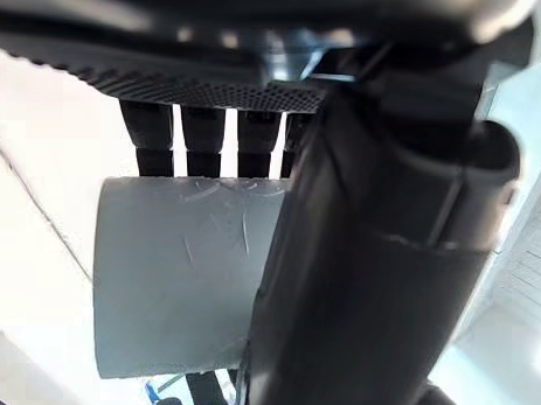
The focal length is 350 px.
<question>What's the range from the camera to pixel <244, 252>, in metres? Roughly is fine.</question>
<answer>0.11</answer>
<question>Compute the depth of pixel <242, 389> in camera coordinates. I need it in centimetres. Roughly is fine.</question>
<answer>9</answer>
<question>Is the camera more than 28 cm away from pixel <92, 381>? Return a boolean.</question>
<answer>true</answer>
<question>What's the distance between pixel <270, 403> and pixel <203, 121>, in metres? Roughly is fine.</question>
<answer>0.09</answer>
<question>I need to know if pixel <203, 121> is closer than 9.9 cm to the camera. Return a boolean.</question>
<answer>false</answer>
